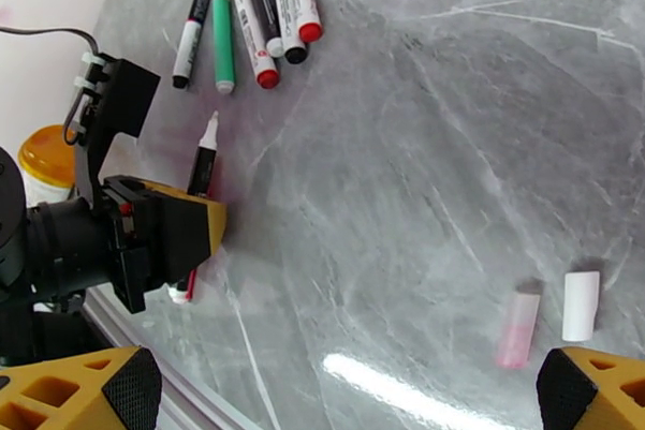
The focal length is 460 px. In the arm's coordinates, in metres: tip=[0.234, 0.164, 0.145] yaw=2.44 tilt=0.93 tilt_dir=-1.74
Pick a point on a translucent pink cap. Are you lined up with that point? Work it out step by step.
Translucent pink cap: at (519, 329)
Where the gripper would land if lowered straight down: (510, 324)
Gap right in the image ≈ 0.005 m
Gap up in the image ≈ -0.003 m
Image right, in the arm's axes = (cos(yaw), sin(yaw)) = (cos(2.44), sin(2.44)) = (-0.764, 0.645)
Image up, in the arm's axes = (-sin(yaw), cos(yaw)) = (-0.645, -0.764)
Move = gap right * image right + gap up * image up = 0.005 * (-0.764, 0.645) + (-0.003) * (-0.645, -0.764) = (-0.002, 0.006) m
Goal = tip + move = (0.234, 0.164) + (-0.002, 0.006) = (0.232, 0.170) m
Distance to move = sqrt((-0.002)^2 + 0.006^2) = 0.006 m
Lined up (within 0.02 m)? 0.006 < 0.02, so yes
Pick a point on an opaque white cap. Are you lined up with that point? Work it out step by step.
Opaque white cap: at (582, 305)
Where the gripper would land if lowered straight down: (510, 324)
Gap right in the image ≈ 0.036 m
Gap up in the image ≈ 0.007 m
Image right, in the arm's axes = (cos(yaw), sin(yaw)) = (cos(2.44), sin(2.44)) = (-0.764, 0.645)
Image up, in the arm's axes = (-sin(yaw), cos(yaw)) = (-0.645, -0.764)
Move = gap right * image right + gap up * image up = 0.036 * (-0.764, 0.645) + 0.007 * (-0.645, -0.764) = (-0.032, 0.018) m
Goal = tip + move = (0.234, 0.164) + (-0.032, 0.018) = (0.202, 0.182) m
Distance to move = sqrt((-0.032)^2 + 0.018^2) = 0.037 m
Lined up (within 0.02 m)? 0.037 >= 0.02, so no
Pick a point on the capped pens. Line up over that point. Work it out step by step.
Capped pens: at (251, 10)
Where the gripper would land if lowered straight down: (510, 324)
Gap right in the image ≈ -0.176 m
Gap up in the image ≈ 0.233 m
Image right, in the arm's axes = (cos(yaw), sin(yaw)) = (cos(2.44), sin(2.44)) = (-0.764, 0.645)
Image up, in the arm's axes = (-sin(yaw), cos(yaw)) = (-0.645, -0.764)
Move = gap right * image right + gap up * image up = -0.176 * (-0.764, 0.645) + 0.233 * (-0.645, -0.764) = (-0.016, -0.292) m
Goal = tip + move = (0.234, 0.164) + (-0.016, -0.292) = (0.218, -0.128) m
Distance to move = sqrt((-0.016)^2 + (-0.292)^2) = 0.292 m
Lined up to begin with (within 0.02 m)? 0.292 >= 0.02, so no
